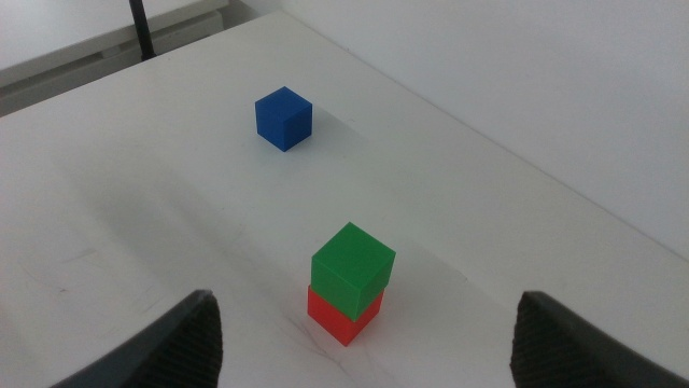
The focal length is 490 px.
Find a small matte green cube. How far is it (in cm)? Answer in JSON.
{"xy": [352, 260], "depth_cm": 38.4}
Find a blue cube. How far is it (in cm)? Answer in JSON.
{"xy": [283, 109], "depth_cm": 58.4}
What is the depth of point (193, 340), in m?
0.097
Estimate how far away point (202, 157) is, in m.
0.594
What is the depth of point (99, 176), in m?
0.561
